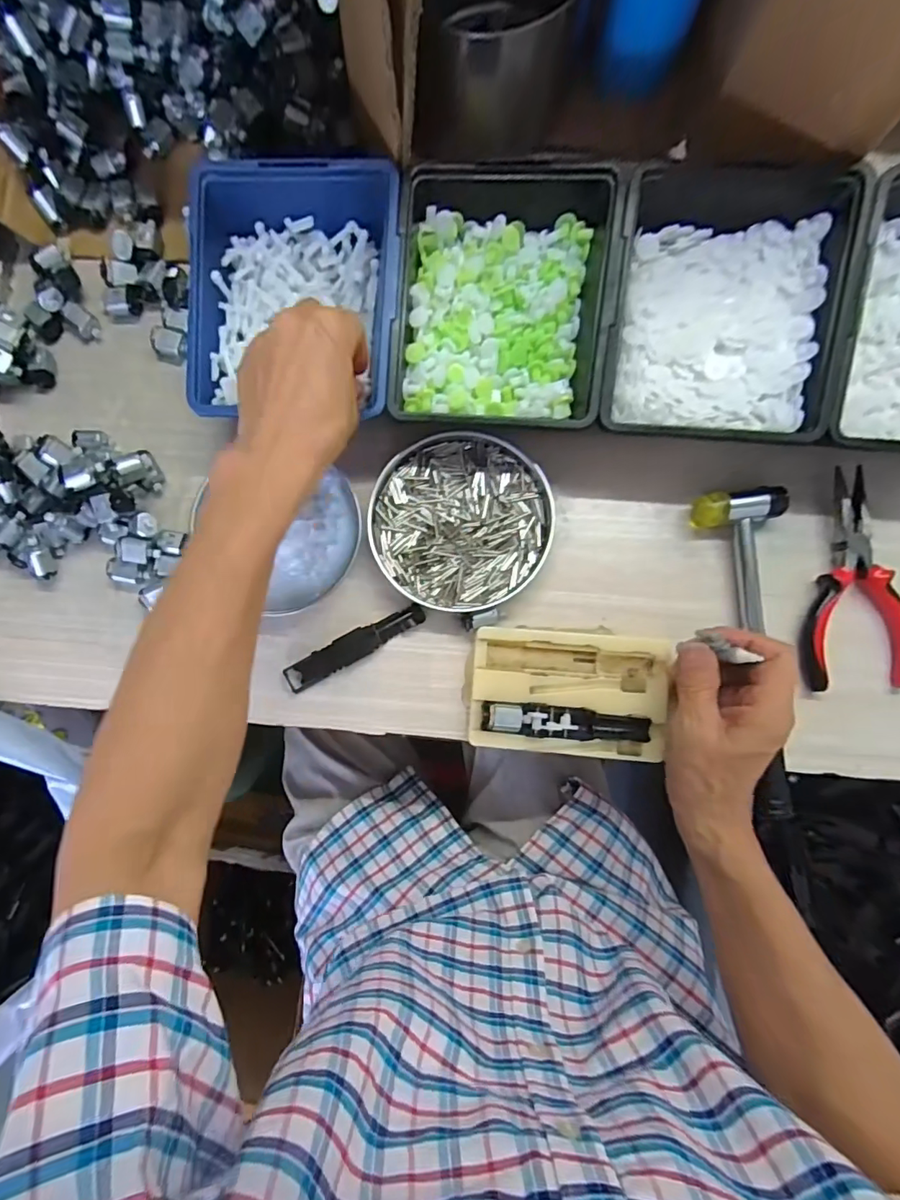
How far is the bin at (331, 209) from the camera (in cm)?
37.3
